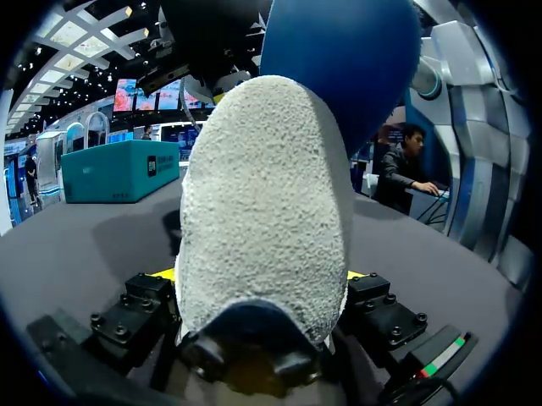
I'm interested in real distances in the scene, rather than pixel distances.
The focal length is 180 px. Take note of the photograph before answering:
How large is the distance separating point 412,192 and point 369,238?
3.455 ft

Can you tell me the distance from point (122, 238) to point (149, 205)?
0.147m

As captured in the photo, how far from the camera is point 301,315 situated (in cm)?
4.7

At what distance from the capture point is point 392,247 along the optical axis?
0.637ft

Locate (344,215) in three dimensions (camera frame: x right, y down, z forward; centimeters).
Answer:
(2.6, 0.4, 5.4)

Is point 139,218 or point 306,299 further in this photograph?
point 139,218

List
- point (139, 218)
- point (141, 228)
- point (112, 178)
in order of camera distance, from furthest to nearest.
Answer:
point (112, 178) > point (139, 218) > point (141, 228)

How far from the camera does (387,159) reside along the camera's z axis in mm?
1166

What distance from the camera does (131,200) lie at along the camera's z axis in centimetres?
31.6

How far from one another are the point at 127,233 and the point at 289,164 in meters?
0.255

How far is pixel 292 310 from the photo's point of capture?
46 millimetres

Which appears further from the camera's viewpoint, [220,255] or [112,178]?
[112,178]

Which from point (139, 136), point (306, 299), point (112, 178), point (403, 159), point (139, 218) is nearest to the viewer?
point (306, 299)

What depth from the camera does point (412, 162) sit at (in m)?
1.039

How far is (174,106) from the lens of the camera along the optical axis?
4.173 m

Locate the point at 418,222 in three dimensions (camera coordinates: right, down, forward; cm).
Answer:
(33.5, 4.3, 28.4)

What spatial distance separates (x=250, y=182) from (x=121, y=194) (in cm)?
40.9

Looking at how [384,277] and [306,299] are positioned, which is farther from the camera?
[384,277]

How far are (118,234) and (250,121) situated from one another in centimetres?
25.7

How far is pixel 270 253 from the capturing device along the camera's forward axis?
0.048 m

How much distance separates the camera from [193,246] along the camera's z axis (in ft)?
0.168

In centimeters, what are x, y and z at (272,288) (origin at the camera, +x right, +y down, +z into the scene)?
(0.2, 2.5, 4.7)

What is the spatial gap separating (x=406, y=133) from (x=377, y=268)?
1.408 meters
